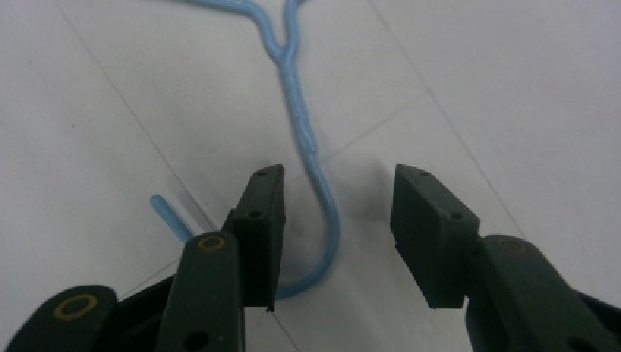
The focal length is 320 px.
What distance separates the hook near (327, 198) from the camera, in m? It's about 0.114 meters away.
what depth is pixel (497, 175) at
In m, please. Looks like 0.114 meters.
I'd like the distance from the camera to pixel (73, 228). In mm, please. It's roughly 116 millimeters from the lens.
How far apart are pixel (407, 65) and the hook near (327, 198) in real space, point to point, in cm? The distance is about 5.5 centimeters.
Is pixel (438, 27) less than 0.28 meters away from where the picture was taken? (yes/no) Yes.
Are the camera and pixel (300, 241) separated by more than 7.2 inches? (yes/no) No.
